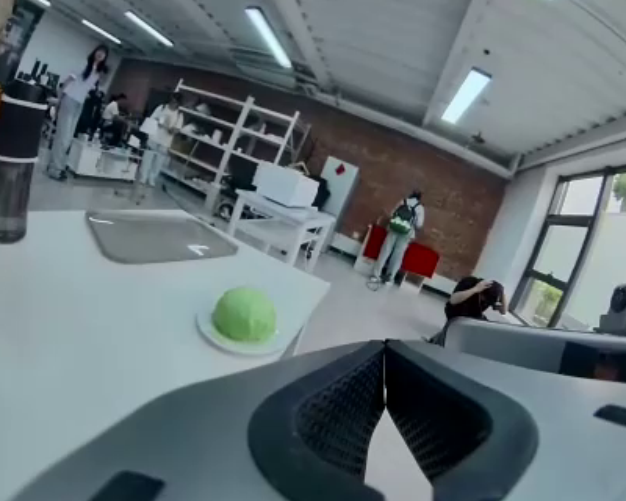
Find the depth of the spot at (529, 132). Use m. A rough figure will do.

About 2.1 m

Point to the vegetable, then give the depth in m.

(243, 315), 0.4 m

